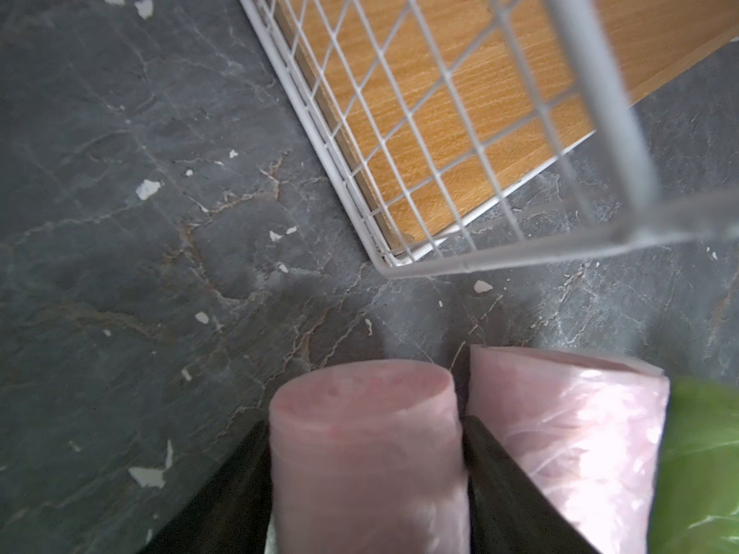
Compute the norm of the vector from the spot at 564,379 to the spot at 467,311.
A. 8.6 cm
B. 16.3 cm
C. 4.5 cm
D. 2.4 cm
C. 4.5 cm
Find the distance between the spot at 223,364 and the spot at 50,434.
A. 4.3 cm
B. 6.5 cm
A. 4.3 cm
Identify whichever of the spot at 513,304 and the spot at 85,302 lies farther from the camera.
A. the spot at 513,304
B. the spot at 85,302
A. the spot at 513,304
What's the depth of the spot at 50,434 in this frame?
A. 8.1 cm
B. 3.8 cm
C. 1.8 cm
A. 8.1 cm
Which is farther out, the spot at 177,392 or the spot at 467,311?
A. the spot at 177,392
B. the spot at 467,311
B. the spot at 467,311
